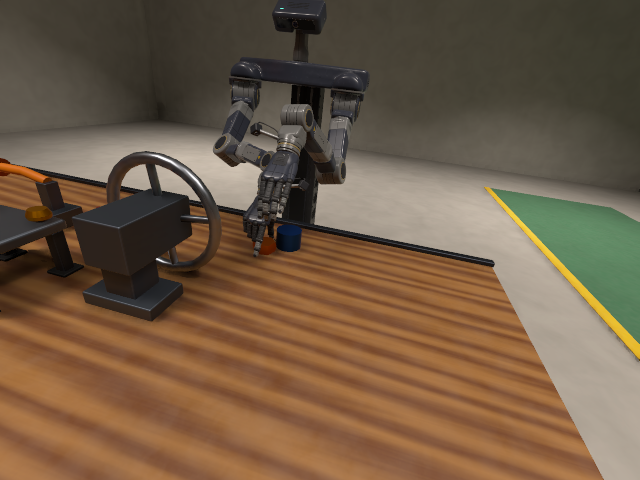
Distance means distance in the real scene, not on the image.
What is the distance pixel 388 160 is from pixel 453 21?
297.7 cm

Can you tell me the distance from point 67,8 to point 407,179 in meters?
7.320

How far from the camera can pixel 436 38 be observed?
20.528ft

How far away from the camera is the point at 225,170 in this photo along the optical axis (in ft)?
15.149

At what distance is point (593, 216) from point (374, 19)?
5.586m

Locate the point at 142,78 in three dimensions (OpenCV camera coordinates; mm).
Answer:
(-4613, -4197, 7762)

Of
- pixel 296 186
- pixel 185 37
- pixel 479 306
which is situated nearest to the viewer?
pixel 479 306

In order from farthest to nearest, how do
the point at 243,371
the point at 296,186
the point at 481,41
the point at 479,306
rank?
the point at 481,41, the point at 296,186, the point at 479,306, the point at 243,371

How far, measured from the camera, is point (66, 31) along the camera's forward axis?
5857 millimetres

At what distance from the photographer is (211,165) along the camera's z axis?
478.6 centimetres

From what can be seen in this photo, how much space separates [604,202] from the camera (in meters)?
5.350

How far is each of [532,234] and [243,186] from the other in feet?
11.937

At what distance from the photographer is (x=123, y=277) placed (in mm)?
574

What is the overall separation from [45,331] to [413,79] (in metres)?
7.627

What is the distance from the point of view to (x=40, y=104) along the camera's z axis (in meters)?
5.682

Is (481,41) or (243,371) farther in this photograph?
(481,41)

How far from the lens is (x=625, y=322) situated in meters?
2.177

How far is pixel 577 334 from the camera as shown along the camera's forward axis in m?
2.015

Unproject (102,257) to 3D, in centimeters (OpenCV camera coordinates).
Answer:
(-39.5, 3.2, 54.2)

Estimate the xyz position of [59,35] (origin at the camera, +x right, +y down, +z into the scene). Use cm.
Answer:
(-502.0, -394.1, 575.6)

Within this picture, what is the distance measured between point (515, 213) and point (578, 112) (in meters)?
4.005

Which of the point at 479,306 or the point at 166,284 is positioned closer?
the point at 166,284

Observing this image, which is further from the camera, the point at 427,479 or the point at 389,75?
the point at 389,75
